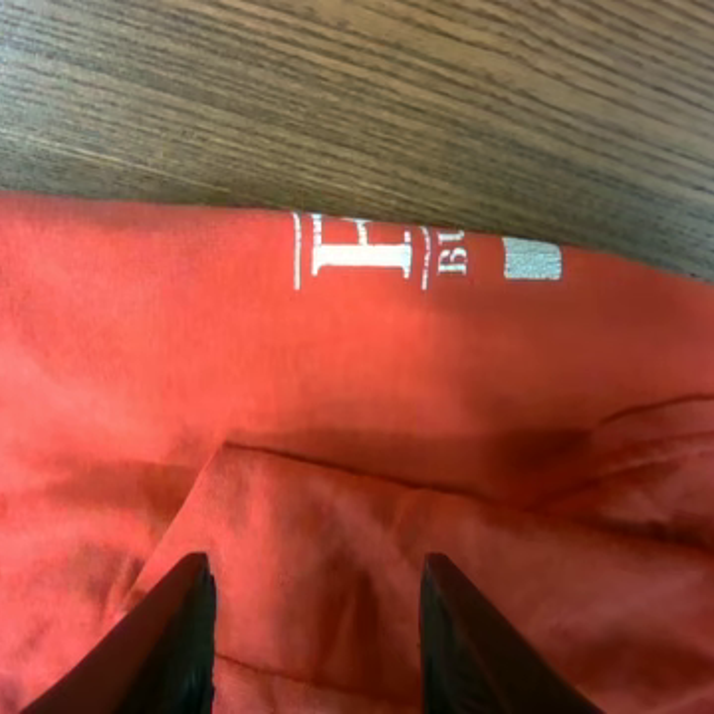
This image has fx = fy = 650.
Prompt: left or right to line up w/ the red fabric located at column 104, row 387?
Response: Confirmed: left.

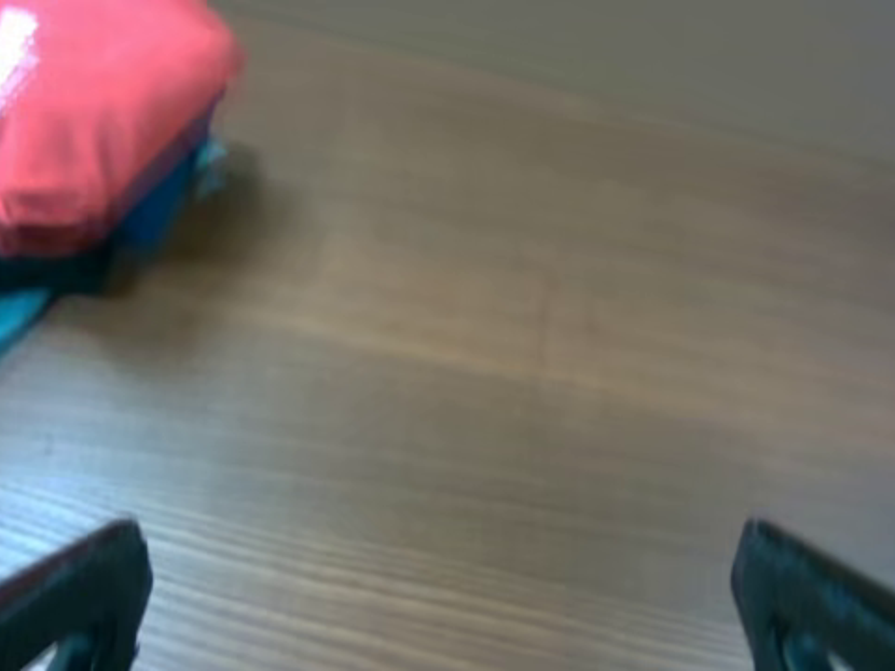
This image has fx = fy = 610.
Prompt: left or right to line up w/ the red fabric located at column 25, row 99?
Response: Confirmed: left.

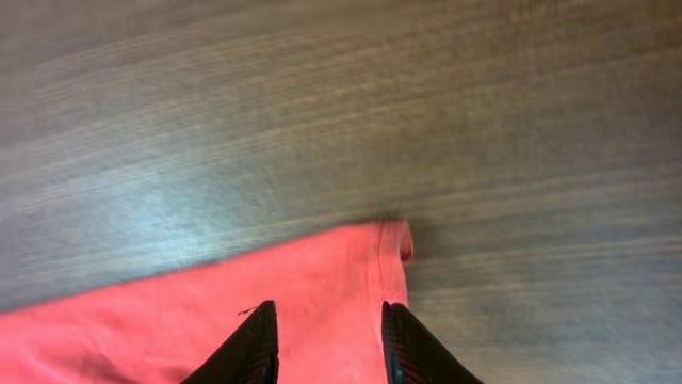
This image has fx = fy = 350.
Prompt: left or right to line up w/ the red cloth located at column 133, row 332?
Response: Confirmed: left.

